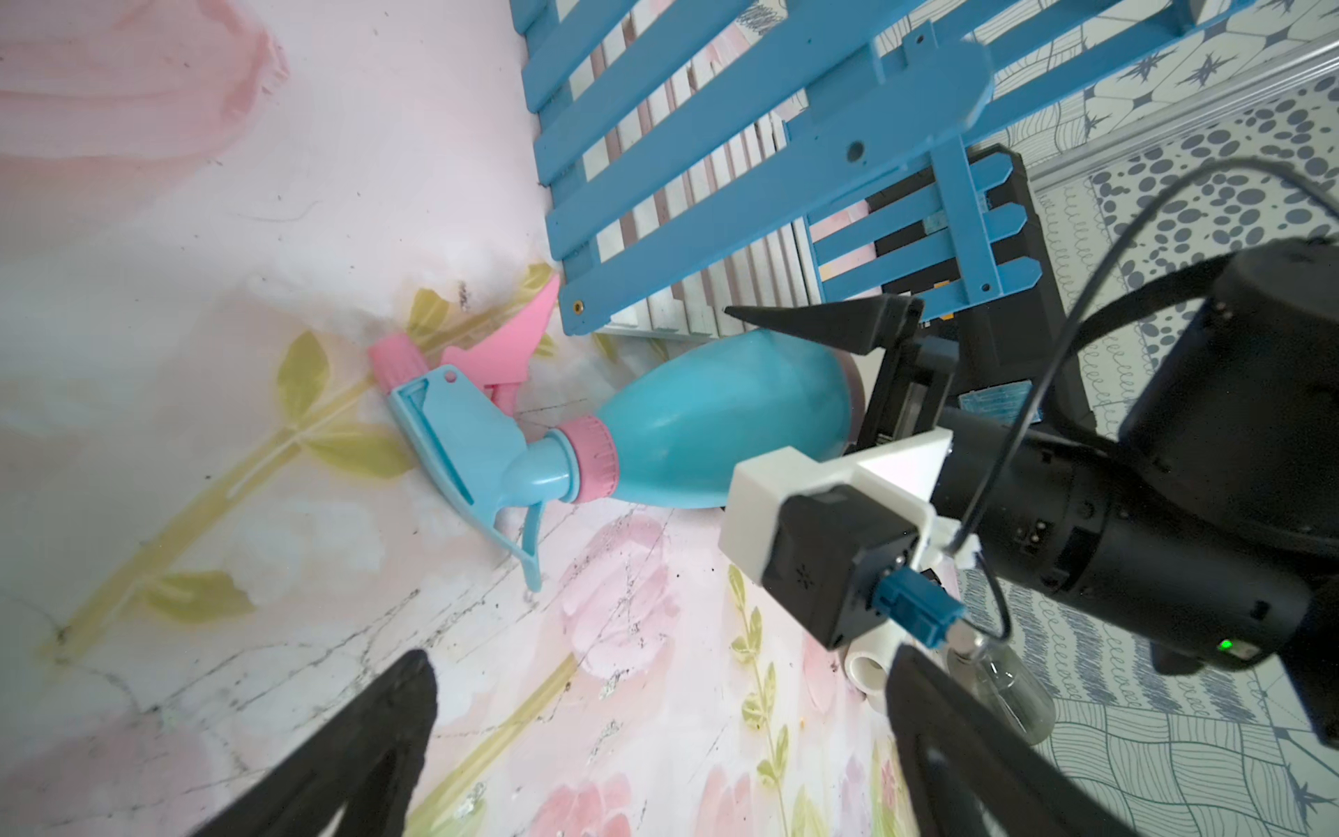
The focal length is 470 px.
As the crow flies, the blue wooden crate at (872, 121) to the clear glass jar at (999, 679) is 60.6cm.
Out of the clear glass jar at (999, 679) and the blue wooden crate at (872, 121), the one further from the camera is the clear glass jar.
